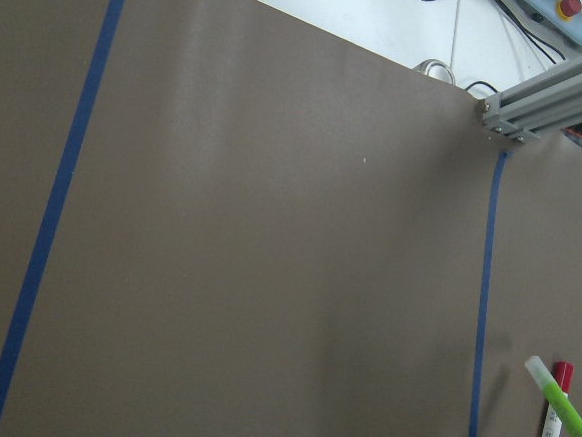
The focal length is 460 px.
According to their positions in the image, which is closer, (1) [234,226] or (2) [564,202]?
(1) [234,226]

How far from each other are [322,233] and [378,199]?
6.8cm

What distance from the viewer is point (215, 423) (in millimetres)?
348

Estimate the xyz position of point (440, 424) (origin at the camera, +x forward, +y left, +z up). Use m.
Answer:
(0.429, -0.138, -0.191)

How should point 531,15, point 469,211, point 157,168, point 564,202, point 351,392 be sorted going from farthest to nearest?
1. point 531,15
2. point 564,202
3. point 469,211
4. point 351,392
5. point 157,168

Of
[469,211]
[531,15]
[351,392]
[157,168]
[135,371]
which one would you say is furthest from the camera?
[531,15]

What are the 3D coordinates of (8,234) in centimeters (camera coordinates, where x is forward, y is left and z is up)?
(30.9, 18.9, -1.0)

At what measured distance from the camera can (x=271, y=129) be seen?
399 mm

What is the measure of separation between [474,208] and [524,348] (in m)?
0.155

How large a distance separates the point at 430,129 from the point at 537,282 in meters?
0.206

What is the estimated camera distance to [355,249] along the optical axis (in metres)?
0.417

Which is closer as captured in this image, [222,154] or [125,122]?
[125,122]

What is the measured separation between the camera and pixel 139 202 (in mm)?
347

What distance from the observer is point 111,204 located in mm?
339

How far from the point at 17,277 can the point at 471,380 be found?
40.2cm

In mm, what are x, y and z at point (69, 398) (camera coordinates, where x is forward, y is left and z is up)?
(311, 149, -121)

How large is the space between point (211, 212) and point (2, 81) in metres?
0.171

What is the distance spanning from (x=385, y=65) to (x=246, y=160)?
0.179 meters

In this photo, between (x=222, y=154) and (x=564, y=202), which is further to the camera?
(x=564, y=202)

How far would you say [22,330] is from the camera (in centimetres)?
30.5

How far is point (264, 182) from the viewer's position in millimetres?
390

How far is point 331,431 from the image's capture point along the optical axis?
1.262 feet

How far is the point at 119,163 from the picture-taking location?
0.345 m
